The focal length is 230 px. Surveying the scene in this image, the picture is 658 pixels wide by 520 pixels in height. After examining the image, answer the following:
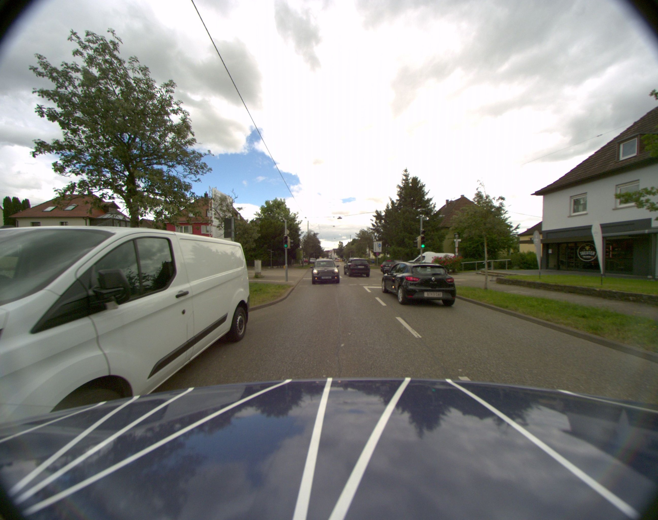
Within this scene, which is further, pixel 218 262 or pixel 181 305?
pixel 218 262

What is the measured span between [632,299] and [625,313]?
40.2 inches

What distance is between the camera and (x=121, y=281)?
2080 millimetres

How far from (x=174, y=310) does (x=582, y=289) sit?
12.9m

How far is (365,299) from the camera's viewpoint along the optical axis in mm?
9361

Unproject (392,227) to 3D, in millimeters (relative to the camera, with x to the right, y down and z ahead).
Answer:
(9573, -5415, 35803)

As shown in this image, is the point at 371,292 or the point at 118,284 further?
the point at 371,292

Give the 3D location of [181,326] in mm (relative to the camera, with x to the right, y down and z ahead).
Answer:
(-1749, 757, 2725)

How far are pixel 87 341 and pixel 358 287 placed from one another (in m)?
12.0

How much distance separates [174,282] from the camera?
8.98 feet

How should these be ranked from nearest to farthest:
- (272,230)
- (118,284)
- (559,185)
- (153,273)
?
(118,284) < (153,273) < (559,185) < (272,230)

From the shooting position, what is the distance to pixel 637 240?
12989 millimetres

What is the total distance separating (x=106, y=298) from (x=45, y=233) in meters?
57.9

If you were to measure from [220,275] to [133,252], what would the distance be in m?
1.66

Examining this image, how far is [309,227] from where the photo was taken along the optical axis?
5501cm

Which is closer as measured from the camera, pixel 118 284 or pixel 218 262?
pixel 118 284

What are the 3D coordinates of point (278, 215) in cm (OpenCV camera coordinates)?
(-937, -834, 4141)

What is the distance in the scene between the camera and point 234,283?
174 inches

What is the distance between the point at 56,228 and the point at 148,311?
56191 mm

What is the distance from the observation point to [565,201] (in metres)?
17.1

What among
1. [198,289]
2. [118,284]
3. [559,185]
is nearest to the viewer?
[118,284]

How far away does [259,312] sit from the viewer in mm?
7413

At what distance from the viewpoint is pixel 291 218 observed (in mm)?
44156
